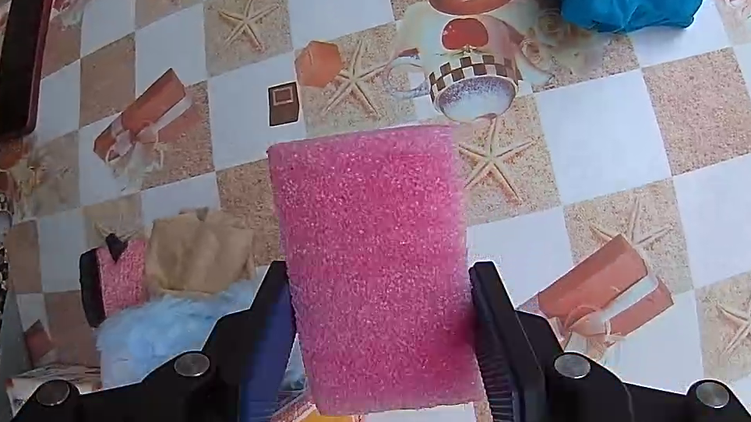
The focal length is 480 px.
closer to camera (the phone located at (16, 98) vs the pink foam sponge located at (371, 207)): the pink foam sponge
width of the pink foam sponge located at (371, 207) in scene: 4.1cm
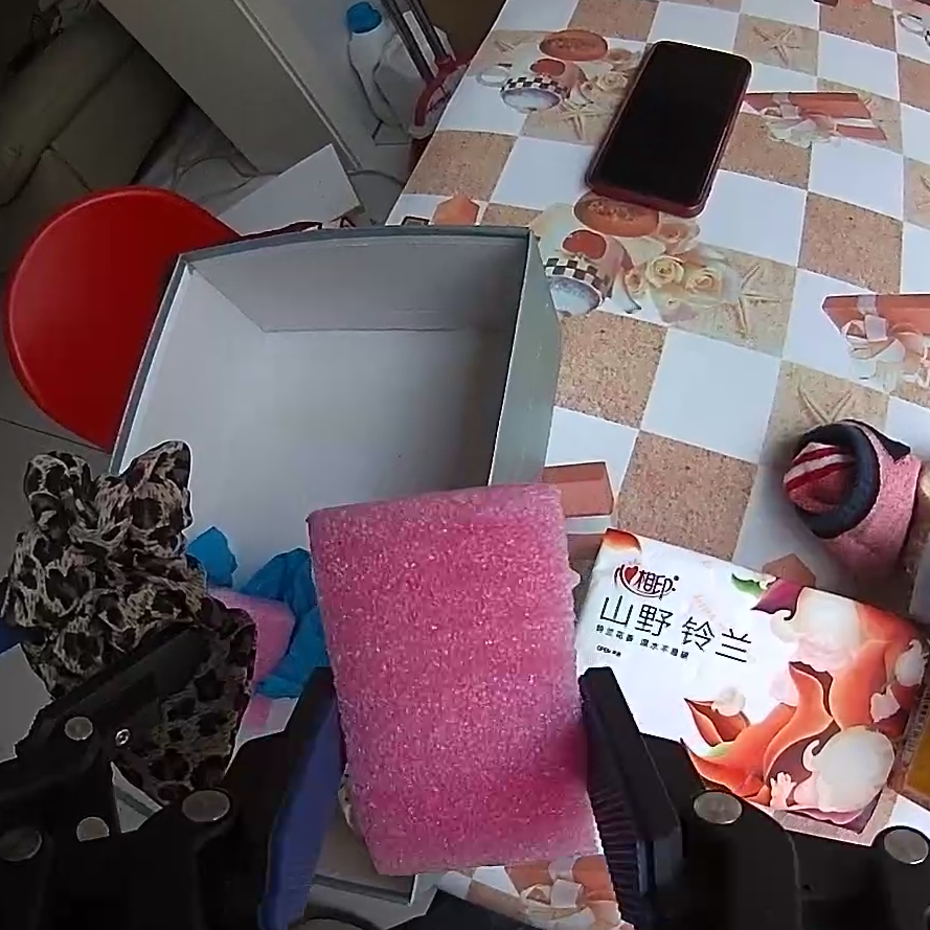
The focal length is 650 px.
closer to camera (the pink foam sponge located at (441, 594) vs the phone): the pink foam sponge
